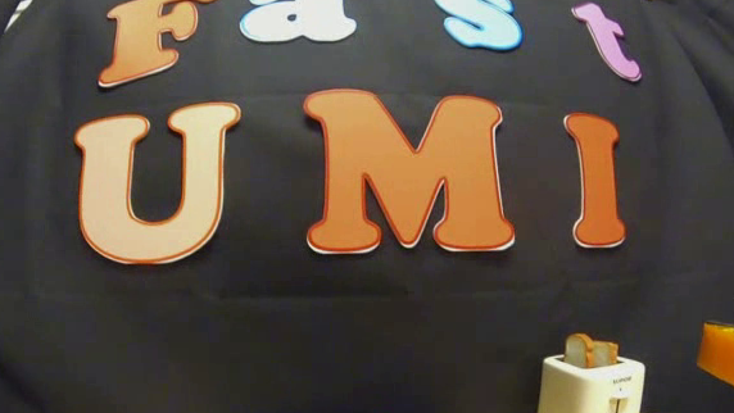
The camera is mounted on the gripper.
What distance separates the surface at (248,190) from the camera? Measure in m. I'd say 0.667 m.
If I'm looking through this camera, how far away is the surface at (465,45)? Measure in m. Close to 0.807 m.
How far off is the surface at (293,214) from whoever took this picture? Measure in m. The surface at (293,214) sits about 0.671 m away.
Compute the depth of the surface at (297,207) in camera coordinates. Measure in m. I'd say 0.674 m.
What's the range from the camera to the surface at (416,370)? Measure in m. I'd estimate 0.653 m.
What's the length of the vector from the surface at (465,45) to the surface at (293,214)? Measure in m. Around 0.550 m.
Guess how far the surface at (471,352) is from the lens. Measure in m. It's 0.675 m away.
